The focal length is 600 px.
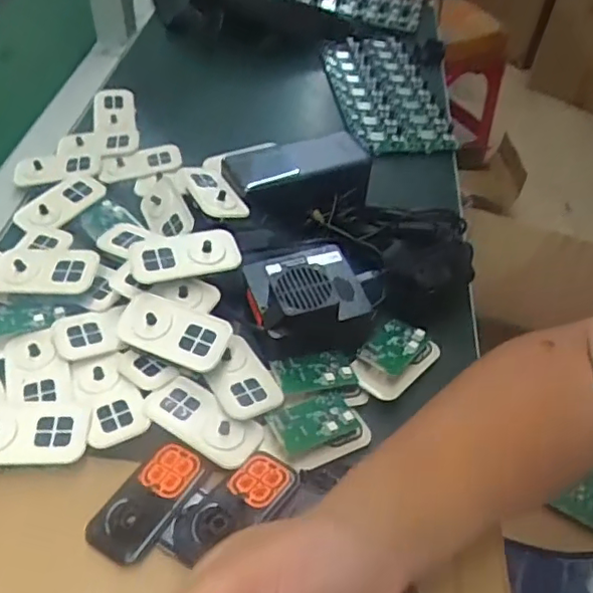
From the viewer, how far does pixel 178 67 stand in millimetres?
814

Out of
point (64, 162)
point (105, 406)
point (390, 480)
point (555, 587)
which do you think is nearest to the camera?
point (390, 480)

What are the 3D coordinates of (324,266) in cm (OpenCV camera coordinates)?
(2.0, -2.2, 43.9)

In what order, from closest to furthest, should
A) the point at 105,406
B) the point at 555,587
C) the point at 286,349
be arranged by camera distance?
1. the point at 105,406
2. the point at 286,349
3. the point at 555,587

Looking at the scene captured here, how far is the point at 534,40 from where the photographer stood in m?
2.02

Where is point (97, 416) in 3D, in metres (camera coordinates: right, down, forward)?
(-0.125, 0.076, 0.379)

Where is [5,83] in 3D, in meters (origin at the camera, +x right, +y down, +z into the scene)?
(-0.446, -0.326, 0.923)

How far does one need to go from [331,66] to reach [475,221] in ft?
1.24

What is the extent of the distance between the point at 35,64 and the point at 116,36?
0.580 ft

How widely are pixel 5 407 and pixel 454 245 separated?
14.24 inches

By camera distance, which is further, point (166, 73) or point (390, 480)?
point (166, 73)

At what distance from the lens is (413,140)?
633mm

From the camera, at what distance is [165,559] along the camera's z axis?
33.1 centimetres

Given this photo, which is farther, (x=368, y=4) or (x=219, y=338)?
(x=368, y=4)

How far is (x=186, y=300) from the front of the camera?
1.383ft

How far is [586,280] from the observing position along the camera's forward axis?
0.97 m

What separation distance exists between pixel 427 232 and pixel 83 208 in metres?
0.30

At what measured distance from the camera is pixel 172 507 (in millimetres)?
348

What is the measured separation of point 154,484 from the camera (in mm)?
358

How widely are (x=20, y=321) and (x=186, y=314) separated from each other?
0.394 ft

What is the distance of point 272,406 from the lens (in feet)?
1.27

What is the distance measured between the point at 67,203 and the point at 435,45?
0.51m
